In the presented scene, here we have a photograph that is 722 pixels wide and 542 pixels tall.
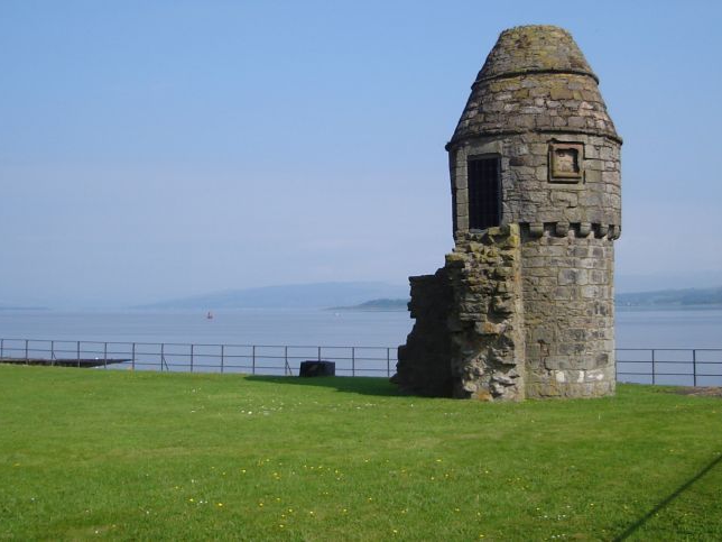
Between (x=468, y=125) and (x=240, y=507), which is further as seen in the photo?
(x=468, y=125)

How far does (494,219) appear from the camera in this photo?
22.2 m

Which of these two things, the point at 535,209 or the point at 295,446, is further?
the point at 535,209

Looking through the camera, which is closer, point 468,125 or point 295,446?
point 295,446

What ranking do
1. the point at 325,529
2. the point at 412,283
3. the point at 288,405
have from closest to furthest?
the point at 325,529
the point at 288,405
the point at 412,283

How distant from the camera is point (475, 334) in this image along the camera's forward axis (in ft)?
68.5

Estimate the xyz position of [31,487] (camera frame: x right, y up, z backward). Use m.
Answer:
(-4.19, -2.76, -11.97)

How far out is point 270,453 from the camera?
14178 millimetres

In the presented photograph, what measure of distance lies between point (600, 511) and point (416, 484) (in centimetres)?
252

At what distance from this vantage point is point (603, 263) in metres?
22.1

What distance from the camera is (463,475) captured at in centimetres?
1248

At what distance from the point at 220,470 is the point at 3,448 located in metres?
4.03

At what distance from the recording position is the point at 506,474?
1249cm

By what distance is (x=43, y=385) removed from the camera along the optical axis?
83.6ft

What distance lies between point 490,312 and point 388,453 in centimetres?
737

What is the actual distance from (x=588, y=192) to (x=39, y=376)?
57.7ft

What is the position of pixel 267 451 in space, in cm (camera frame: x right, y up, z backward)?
(-144, -278, -1435)

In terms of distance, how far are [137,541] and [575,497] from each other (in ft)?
16.7

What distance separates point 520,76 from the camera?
22229 millimetres

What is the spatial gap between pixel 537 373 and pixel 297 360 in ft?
163

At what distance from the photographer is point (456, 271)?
21.1 m

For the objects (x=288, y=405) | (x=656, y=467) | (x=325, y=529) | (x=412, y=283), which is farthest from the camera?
(x=412, y=283)

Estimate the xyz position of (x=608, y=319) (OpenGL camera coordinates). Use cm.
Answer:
(590, -115, -2194)
